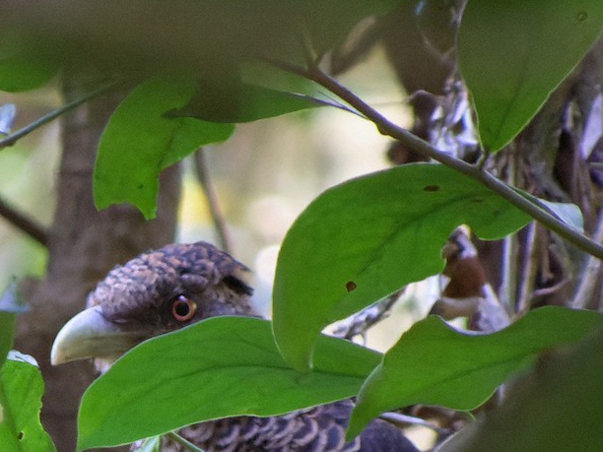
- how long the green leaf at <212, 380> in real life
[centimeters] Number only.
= 12.6
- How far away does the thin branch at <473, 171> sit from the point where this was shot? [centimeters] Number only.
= 69.0
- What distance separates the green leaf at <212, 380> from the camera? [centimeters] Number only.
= 73.7
